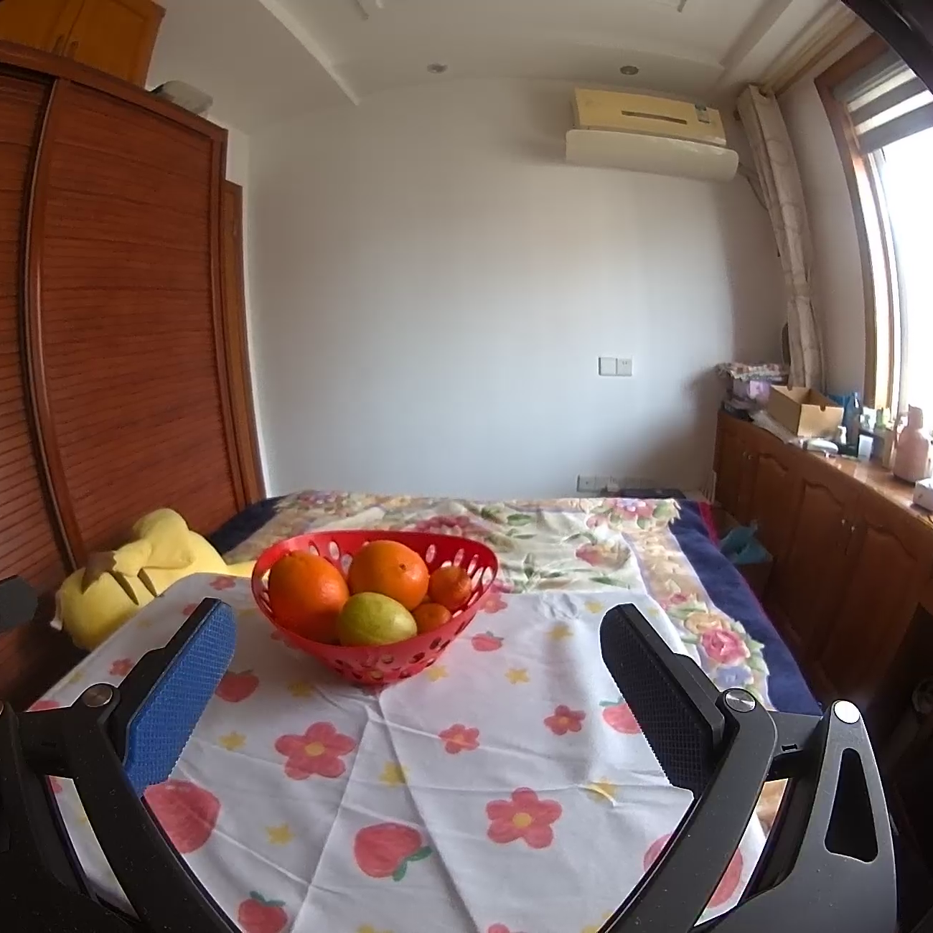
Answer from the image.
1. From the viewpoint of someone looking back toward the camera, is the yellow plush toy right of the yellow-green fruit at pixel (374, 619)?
yes
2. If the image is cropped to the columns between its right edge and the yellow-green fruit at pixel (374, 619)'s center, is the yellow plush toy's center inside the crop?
no
